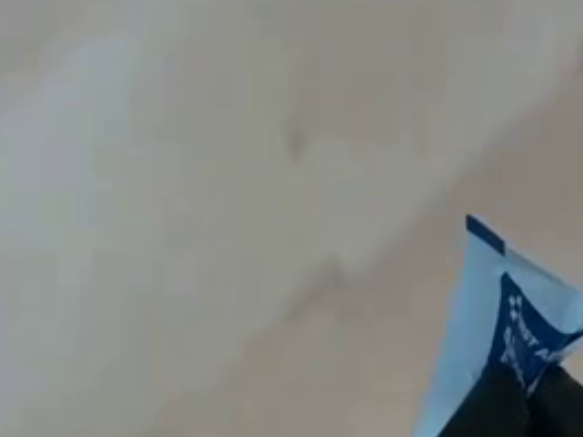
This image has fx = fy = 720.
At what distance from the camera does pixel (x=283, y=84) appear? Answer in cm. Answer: Somewhere near 19.4 centimeters.
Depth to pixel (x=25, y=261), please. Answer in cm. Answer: Close to 21.1 centimeters.
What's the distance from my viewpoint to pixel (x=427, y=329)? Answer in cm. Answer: It's about 21.9 centimeters away.
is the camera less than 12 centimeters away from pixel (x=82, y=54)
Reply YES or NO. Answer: NO
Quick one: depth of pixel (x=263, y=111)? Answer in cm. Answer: Maybe 19.6 centimeters.
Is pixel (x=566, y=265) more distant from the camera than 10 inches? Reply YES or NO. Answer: NO
